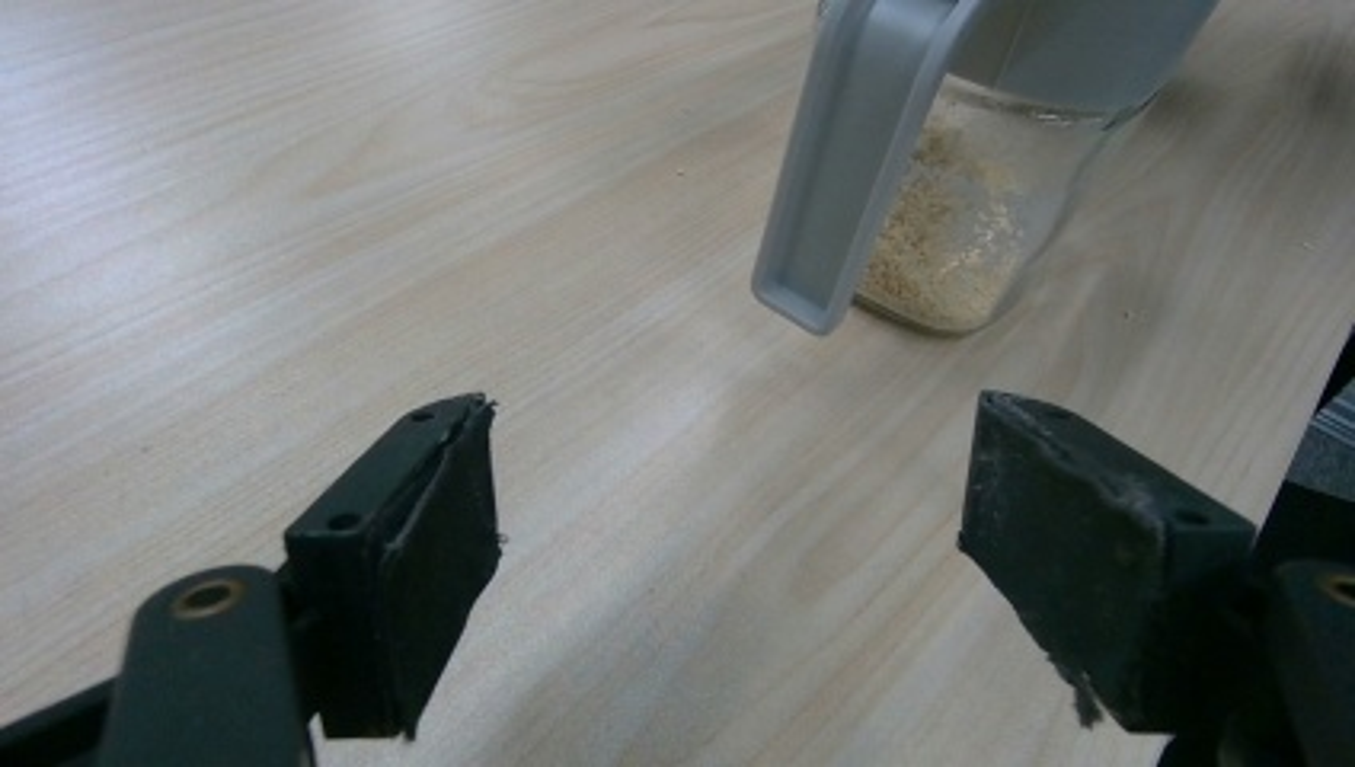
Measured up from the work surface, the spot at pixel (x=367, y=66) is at 0.0 centimeters.
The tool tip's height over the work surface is 4.1 centimeters.
